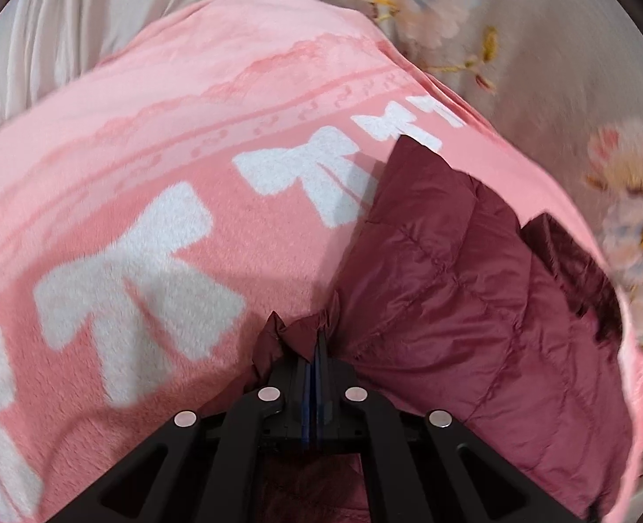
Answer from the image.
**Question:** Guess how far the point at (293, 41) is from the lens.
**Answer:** about 0.286m

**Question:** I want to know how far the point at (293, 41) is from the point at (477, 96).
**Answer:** about 0.325m

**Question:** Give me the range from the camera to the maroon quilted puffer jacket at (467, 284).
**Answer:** about 0.139m

